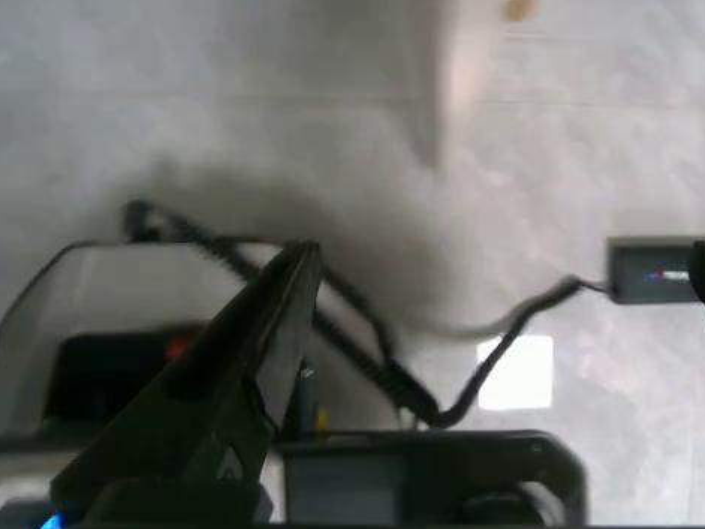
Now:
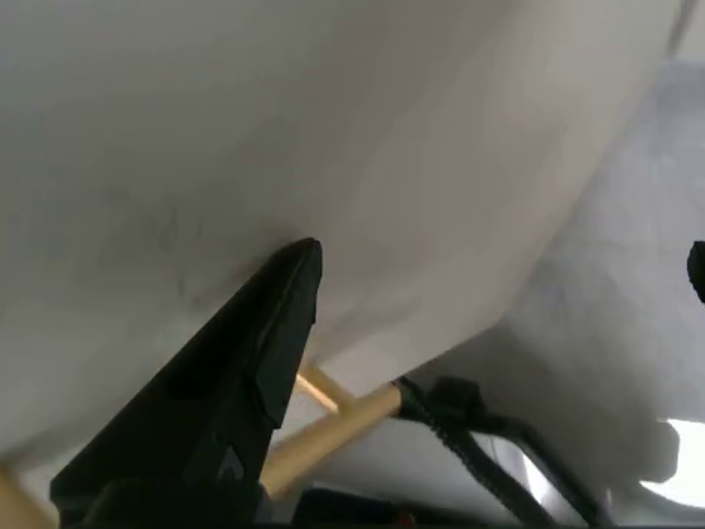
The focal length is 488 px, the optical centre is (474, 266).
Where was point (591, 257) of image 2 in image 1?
[360, 109]
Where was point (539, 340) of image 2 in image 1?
[320, 192]
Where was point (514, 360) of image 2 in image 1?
[299, 214]
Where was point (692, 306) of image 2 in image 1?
[451, 148]
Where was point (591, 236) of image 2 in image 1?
[359, 89]
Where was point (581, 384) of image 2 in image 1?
[364, 230]
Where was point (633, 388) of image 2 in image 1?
[410, 228]
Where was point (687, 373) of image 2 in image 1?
[454, 210]
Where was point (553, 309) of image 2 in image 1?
[329, 161]
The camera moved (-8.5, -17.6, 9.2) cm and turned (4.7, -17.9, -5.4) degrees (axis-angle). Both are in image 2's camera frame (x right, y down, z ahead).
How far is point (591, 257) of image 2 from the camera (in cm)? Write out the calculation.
Same point in image 1: (360, 109)
Lens distortion: small
Corrected for the turn = (360, 109) rotated by (-4.7, 17.9, 5.4) degrees = (528, 152)
Parallax in y = 152 - 257 = -105 px
Pixels from centre = 152 - 266 = -114 px
Depth = (focal length * move down - pixels from centre * move ahead) / parallax = (488 * (-17.6) - (-114) * 9.2) / (-105) = (-8588.8 - (-1048.8)) / (-105) = -7540 / (-105) = 71.8 cm
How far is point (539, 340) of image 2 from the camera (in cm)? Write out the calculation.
Same point in image 1: (320, 192)
Lens distortion: small
Corrected for the turn = (320, 192) rotated by (-4.7, 17.9, 5.4) degrees = (483, 229)
Parallax in y = 229 - 340 = -111 px
Pixels from centre = 229 - 266 = -37 px
Depth = (focal length * move down - pixels from centre * move ahead) / parallax = (488 * (-17.6) - (-37) * 9.2) / (-111) = (-8588.8 - (-340.4)) / (-111) = -8248.4 / (-111) = 74.3 cm
